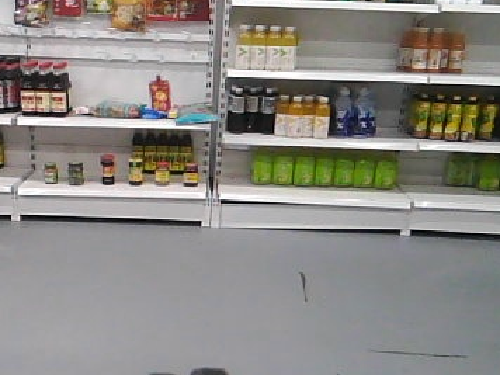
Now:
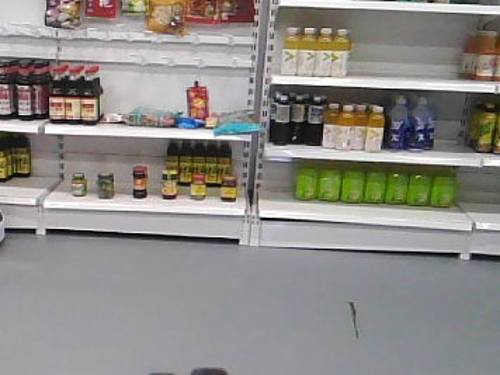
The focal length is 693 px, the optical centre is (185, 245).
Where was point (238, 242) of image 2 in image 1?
[200, 224]
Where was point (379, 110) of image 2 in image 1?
[325, 100]
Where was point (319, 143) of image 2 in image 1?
[272, 132]
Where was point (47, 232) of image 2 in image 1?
[21, 218]
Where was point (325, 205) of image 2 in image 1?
[279, 189]
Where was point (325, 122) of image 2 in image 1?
[277, 112]
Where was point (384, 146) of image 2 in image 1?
[330, 133]
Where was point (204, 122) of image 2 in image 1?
[166, 114]
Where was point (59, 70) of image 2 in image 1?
[29, 66]
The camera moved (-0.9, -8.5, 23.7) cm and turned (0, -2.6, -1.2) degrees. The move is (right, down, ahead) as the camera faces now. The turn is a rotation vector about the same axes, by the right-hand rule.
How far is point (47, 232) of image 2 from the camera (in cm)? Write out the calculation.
Same point in image 1: (21, 218)
Lens distortion: small
Corrected for the turn = (21, 218) rotated by (0, 2.6, 1.2) degrees = (54, 215)
Shift in y = 215 − 232 = -17 px
Pixels from centre = 215 − 245 = -30 px
Depth = (focal length × move down − pixels from centre × move ahead) ÷ shift = (693 × (-8.5) − (-30) × 23.7) ÷ (-17) = (-5890.5 − (-711)) ÷ (-17) = -5179.5 ÷ (-17) = 304.7 cm
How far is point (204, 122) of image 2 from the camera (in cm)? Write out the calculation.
Same point in image 1: (166, 114)
Lens distortion: small
Corrected for the turn = (166, 114) rotated by (0, 2.6, 1.2) degrees = (200, 114)
Shift in y = 114 − 122 = -8 px, too small to triangulate
Estimated depth ≈ 300.9 cm
